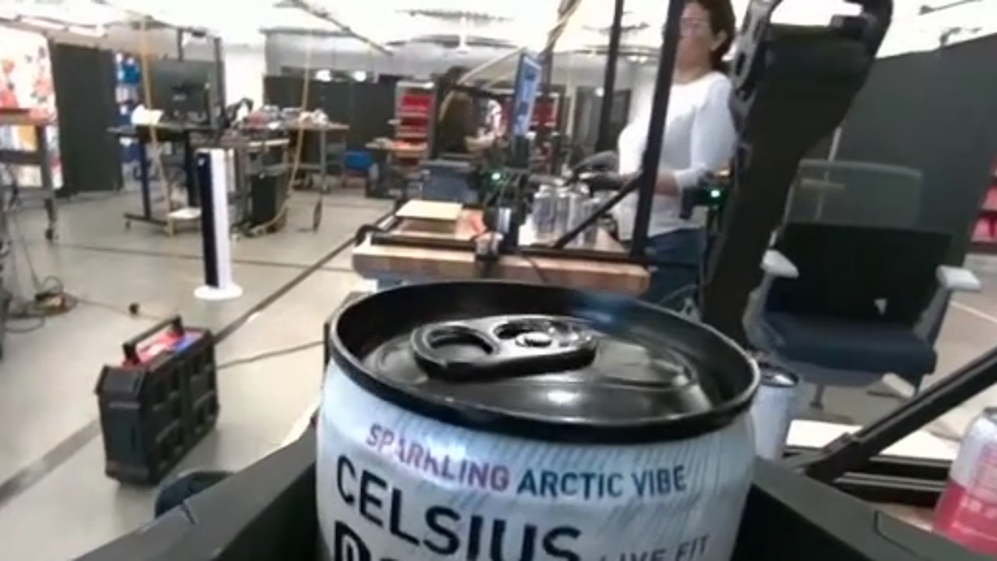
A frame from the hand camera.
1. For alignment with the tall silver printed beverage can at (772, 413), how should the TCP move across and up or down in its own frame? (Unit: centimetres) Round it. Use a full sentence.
The alignment correction needed for the tall silver printed beverage can at (772, 413) in gripper coordinates is 23 centimetres to the right and 15 centimetres down.
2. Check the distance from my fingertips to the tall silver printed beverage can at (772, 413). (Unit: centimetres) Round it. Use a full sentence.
The straight-line distance between the gripper tips and the tall silver printed beverage can at (772, 413) is 44 centimetres.
